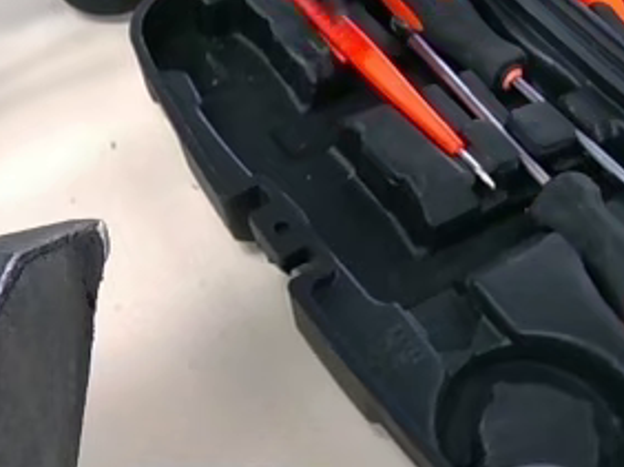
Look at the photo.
Operator: How far would I have to move to get from the point at <200, 131> to the point at <321, 417> in a straight line, in cm?
Robot: 9.9
Operator: How far would I have to move to get from the point at <304, 257> to the point at <313, 151> in a straight line, in cm?
Robot: 5.6
Operator: How far would I have to move to get from the point at <180, 286> to the point at <153, 384> in a straight line, in cm?
Robot: 3.5
Operator: whether the point at <153, 384> is farther from the viewer than the point at <313, 151>
Yes or no?
Robot: No.
Operator: what depth is the point at <321, 417> at
Measure in cm.
Robot: 24.4
Operator: What distance separates the point at <304, 257> from the camera, in cm?
Robot: 25.2
Operator: Estimate the distance from the camera to the point at <200, 131>. Measure in cm.
Robot: 27.9
Operator: Is it the case that the point at <180, 286> is closer to the camera than the point at <171, 7>? Yes or no?
Robot: Yes.
